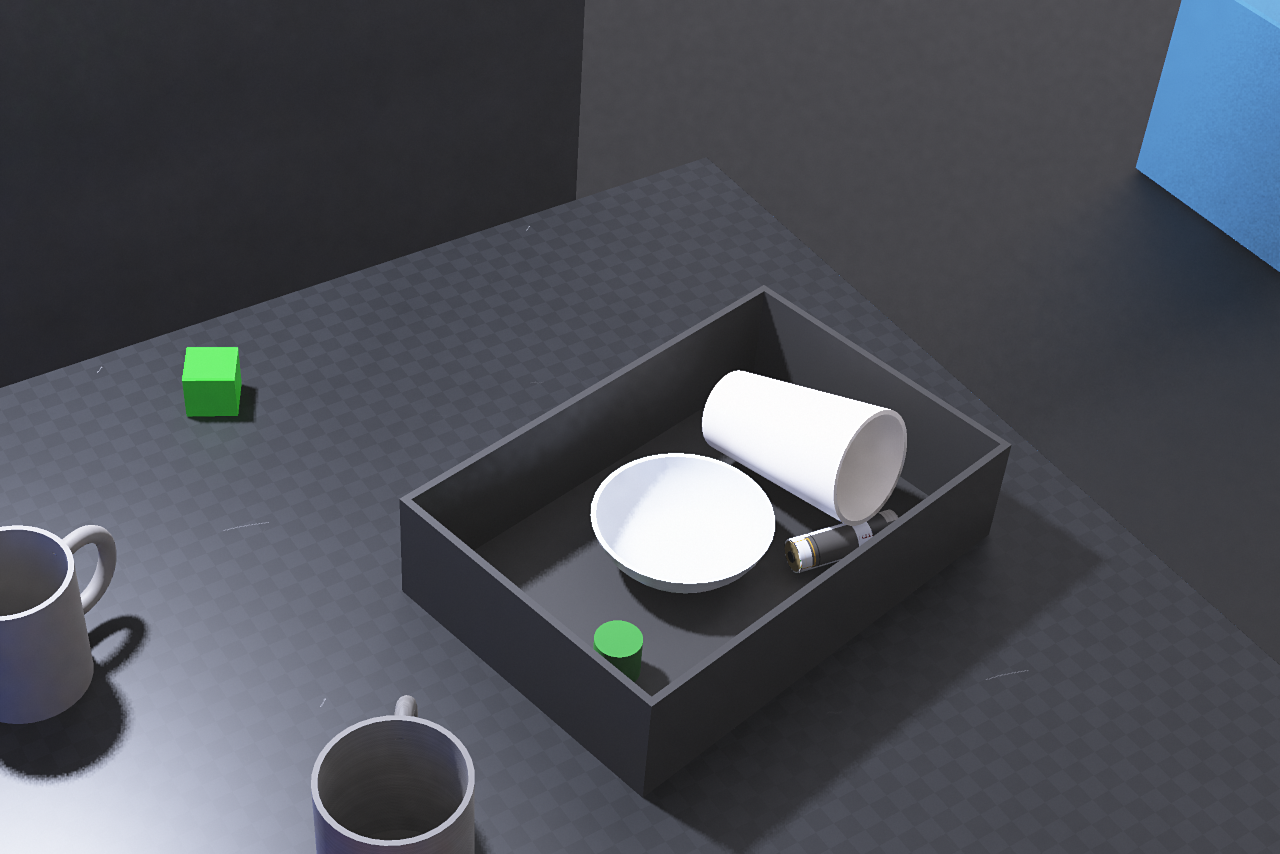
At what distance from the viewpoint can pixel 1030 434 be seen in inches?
99.28

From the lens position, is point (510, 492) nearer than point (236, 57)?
Yes

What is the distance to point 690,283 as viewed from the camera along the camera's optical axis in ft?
4.524

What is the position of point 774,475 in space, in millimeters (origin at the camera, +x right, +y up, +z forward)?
(80, -29, 1175)

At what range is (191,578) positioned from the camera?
44.98 inches

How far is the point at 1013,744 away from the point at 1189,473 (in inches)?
58.47

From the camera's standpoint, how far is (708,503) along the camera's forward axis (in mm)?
1195

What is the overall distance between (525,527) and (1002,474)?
0.288 meters

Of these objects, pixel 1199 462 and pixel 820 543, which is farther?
pixel 1199 462

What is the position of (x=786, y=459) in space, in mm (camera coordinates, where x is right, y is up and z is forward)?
(86, -19, 1159)

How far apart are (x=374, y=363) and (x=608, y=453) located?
7.14 inches

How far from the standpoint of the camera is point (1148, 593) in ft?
3.871

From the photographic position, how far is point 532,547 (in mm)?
1173

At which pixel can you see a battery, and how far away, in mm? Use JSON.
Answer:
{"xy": [832, 542], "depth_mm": 1164}

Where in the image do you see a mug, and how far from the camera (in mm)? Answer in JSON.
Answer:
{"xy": [394, 788], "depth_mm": 992}

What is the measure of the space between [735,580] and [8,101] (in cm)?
61.9

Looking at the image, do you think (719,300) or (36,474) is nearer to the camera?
(36,474)

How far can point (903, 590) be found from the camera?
1.157 metres

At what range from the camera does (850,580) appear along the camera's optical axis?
3.585 ft
